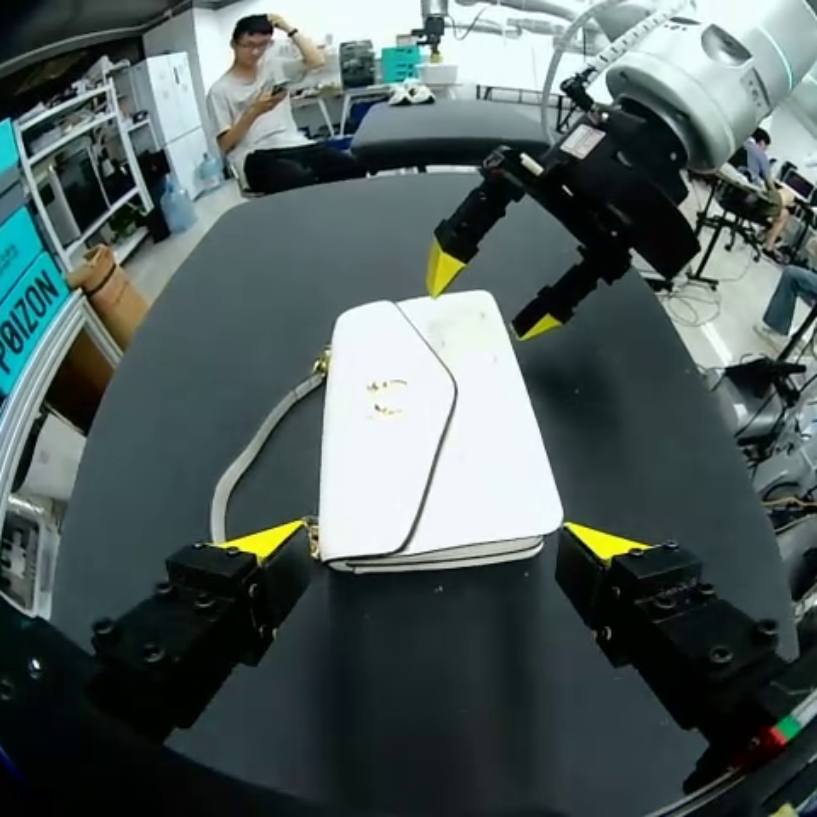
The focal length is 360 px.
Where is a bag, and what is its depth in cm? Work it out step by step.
Position in the image: (426, 428)
Endpoints: (322, 445), (536, 421)
Apparent size = √((536 − 322)² + (445 − 421)²) = 215 px
True size ≈ 13.4 cm
Distance = focal length × true size / apparent size = 360 × 13.4 / 215 = 22.4 cm
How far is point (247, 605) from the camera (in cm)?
6.5
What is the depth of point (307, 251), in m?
0.45
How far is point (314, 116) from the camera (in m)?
3.19
